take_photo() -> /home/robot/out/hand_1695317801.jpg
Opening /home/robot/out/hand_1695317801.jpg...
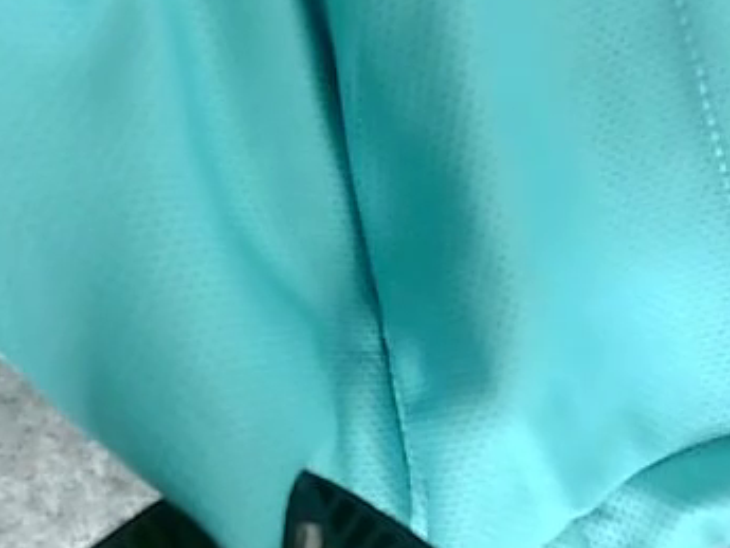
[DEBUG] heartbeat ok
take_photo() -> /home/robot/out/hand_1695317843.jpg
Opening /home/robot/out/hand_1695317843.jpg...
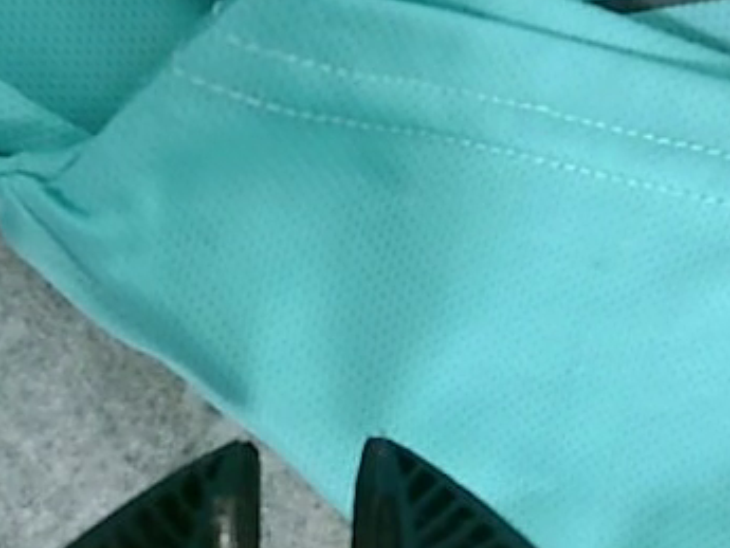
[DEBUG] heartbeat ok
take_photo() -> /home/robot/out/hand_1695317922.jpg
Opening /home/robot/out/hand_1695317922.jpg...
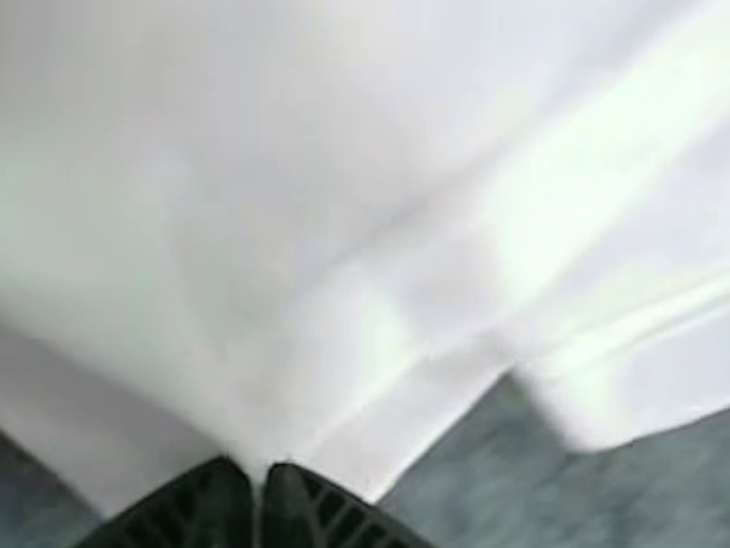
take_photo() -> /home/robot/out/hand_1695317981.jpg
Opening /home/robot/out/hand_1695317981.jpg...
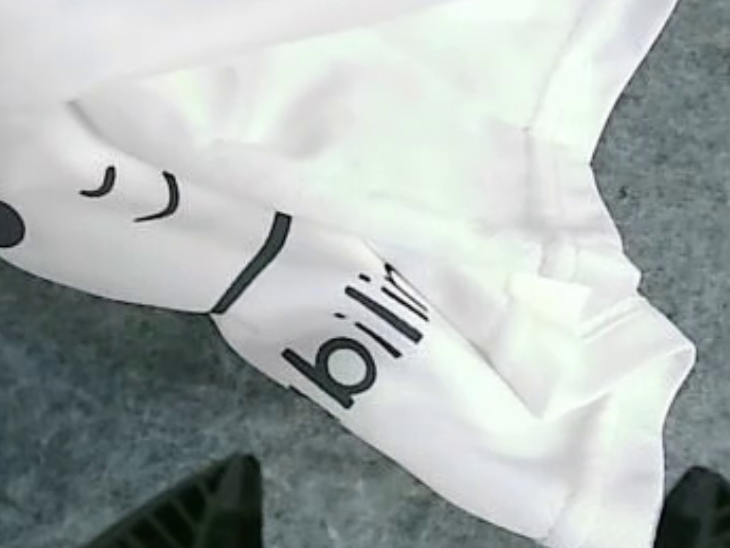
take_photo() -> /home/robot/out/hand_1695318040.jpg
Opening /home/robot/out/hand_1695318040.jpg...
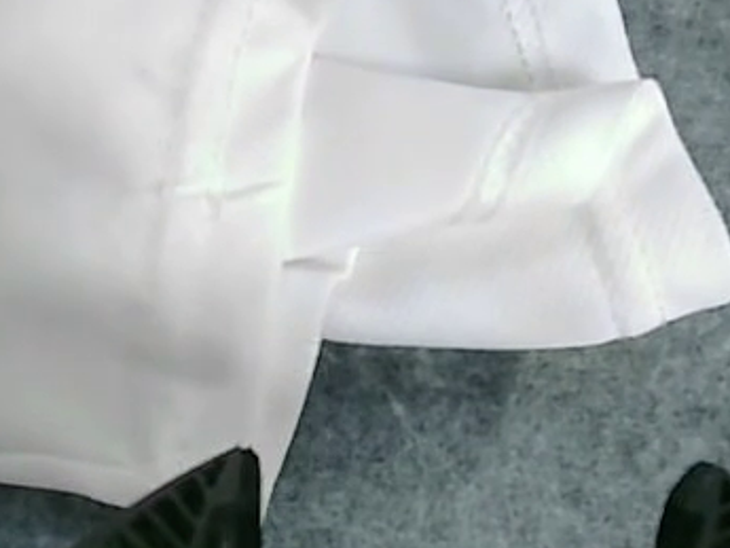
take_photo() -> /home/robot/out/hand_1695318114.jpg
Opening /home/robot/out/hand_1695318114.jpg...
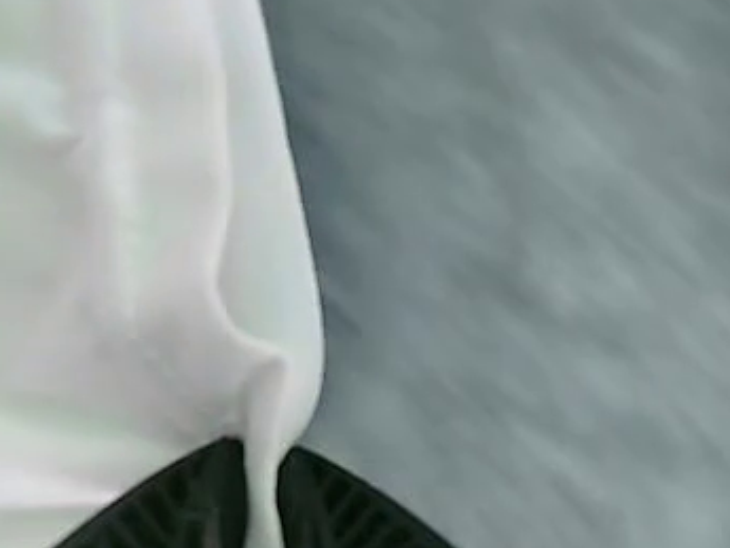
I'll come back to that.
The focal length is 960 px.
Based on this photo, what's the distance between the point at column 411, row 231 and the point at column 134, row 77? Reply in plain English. I get 4.1cm.
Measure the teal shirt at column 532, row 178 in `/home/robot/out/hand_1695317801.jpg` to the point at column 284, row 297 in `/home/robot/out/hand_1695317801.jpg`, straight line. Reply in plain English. Around 3.7cm.
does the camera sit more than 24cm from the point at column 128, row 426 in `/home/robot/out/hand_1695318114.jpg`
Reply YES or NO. NO
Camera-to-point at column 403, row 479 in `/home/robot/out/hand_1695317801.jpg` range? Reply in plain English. It's 13.6cm away.
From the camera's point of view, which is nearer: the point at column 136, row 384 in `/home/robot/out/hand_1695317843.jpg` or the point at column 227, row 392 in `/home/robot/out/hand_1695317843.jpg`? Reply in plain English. The point at column 227, row 392 in `/home/robot/out/hand_1695317843.jpg` sits closer.
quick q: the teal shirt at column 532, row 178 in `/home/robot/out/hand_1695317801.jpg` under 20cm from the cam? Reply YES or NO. YES
